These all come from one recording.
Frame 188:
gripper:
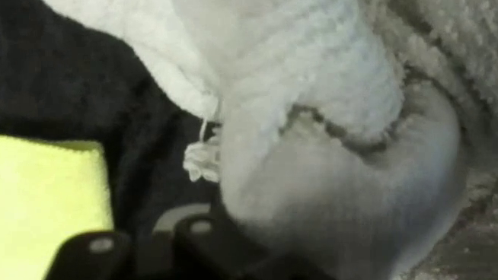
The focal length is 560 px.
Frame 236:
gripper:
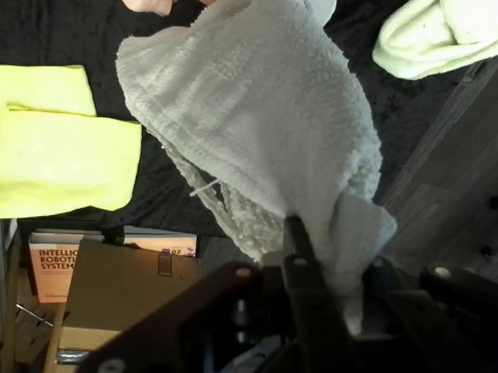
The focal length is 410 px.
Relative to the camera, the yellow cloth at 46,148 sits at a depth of 49.9 cm.
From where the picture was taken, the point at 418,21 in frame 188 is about 13.0 cm away.
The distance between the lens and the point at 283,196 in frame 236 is 16.1 cm.
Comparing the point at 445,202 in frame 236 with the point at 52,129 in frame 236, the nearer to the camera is the point at 52,129 in frame 236.
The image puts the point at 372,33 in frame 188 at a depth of 12.6 cm.
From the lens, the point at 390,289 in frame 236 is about 10.8 cm away.
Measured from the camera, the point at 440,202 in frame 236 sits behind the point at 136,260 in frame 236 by 81.6 cm.
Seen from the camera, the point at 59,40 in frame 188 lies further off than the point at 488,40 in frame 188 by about 8.4 cm.
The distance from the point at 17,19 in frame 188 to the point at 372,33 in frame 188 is 13.9 cm.
